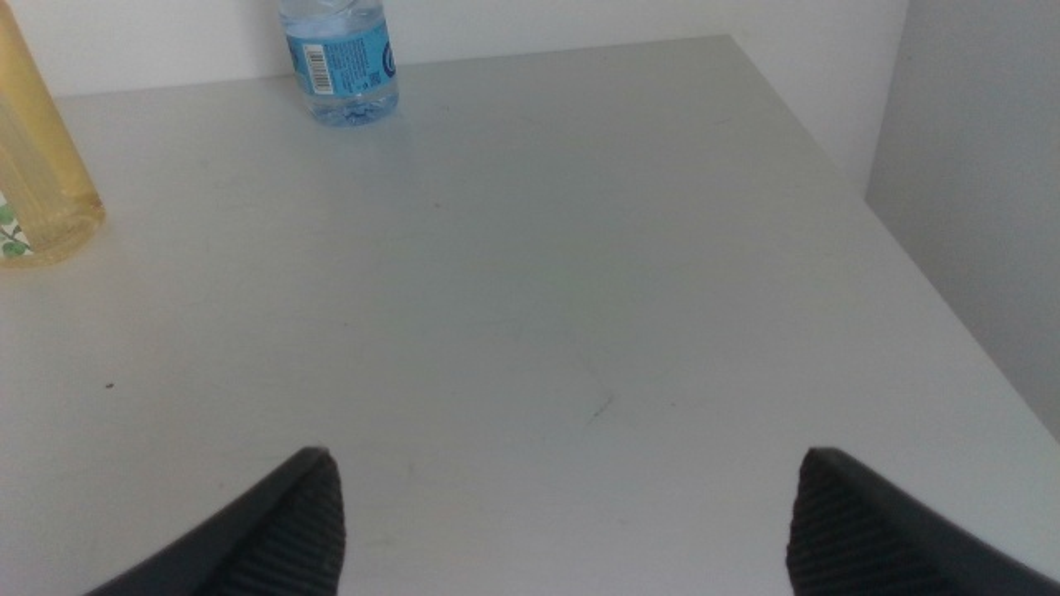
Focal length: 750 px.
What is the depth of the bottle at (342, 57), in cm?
50.0
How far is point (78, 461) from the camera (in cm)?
29.5
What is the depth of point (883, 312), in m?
0.33
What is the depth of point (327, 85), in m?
0.50
